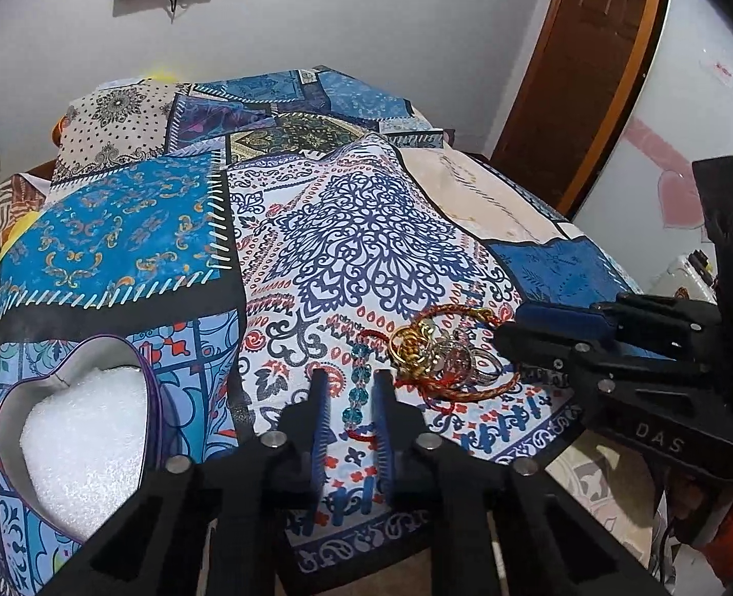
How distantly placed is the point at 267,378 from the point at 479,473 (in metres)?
0.086

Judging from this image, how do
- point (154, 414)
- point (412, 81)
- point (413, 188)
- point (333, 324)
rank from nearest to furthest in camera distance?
point (154, 414) < point (333, 324) < point (413, 188) < point (412, 81)

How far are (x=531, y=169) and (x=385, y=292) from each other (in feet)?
6.544

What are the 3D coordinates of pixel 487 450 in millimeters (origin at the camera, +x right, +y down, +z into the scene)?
(46, 57, 103)

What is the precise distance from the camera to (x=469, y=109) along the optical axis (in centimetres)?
171.7

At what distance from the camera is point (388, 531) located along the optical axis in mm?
78

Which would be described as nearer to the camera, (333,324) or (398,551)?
(398,551)

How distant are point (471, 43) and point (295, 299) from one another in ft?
6.530

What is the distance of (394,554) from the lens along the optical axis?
0.235 feet

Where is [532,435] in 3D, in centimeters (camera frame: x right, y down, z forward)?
(6.7, 5.5, 10.5)

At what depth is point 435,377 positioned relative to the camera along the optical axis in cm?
13.0

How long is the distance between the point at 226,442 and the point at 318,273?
0.089 meters

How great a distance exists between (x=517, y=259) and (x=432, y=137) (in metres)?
0.448

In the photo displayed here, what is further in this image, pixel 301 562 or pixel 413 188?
pixel 413 188

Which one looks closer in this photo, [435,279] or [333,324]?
[333,324]

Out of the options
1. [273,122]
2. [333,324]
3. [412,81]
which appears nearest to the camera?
[333,324]

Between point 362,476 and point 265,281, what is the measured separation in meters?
0.124

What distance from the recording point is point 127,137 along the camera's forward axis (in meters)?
0.348

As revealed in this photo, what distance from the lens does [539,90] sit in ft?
4.697

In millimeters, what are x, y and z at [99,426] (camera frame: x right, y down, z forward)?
(-116, 56, 92)

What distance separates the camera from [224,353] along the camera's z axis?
0.154 meters

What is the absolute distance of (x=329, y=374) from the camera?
12.4 centimetres

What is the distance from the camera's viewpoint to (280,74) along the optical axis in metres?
0.638
